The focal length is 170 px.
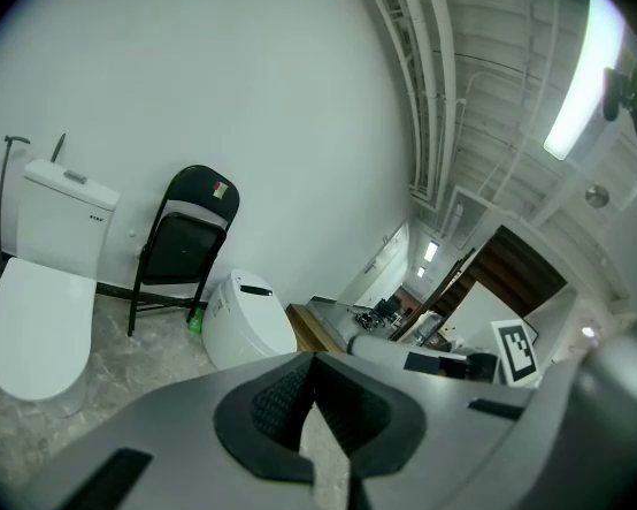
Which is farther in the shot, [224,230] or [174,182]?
[224,230]

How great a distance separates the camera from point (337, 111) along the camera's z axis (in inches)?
41.86

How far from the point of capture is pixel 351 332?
2604mm

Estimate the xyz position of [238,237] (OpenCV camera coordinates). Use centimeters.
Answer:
(-57.3, -12.9, 117.4)

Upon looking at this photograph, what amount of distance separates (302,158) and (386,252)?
2969 millimetres

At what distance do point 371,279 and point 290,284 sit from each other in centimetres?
261.3

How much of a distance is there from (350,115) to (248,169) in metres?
0.90

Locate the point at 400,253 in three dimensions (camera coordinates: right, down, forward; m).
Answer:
(2.205, -0.047, 4.432)

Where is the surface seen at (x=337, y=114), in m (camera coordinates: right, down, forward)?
(0.145, -1.026, 1.081)

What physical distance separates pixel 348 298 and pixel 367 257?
1.20 meters

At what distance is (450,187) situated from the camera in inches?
82.78

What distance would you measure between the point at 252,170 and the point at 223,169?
0.18m

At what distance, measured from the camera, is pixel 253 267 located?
1.43m

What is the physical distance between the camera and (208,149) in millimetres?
734

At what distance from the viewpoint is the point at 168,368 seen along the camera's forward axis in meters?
0.67

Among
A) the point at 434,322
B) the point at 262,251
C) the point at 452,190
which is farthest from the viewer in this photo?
the point at 434,322

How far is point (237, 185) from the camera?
96.2 cm

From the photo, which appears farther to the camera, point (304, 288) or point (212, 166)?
point (304, 288)

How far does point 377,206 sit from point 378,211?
11.0cm

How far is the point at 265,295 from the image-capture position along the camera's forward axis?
3.912 feet

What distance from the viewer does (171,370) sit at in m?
0.68

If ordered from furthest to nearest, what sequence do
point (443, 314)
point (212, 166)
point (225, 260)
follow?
point (443, 314) → point (225, 260) → point (212, 166)

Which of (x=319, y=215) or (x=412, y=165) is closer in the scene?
(x=319, y=215)
